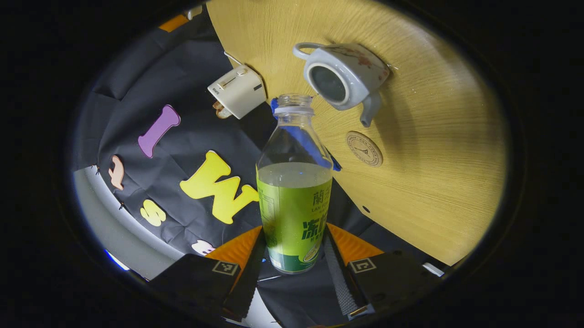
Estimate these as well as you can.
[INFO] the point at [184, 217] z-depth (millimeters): 638
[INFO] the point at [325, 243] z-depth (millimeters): 115
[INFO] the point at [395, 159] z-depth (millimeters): 213
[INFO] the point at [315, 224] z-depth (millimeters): 101
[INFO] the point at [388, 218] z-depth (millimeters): 451
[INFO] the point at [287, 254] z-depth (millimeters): 106
